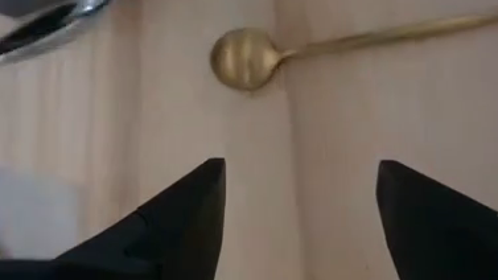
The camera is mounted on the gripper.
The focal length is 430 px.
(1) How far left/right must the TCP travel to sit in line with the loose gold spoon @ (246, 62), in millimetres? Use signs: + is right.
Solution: -25
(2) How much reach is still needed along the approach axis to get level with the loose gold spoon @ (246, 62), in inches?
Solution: 6.1
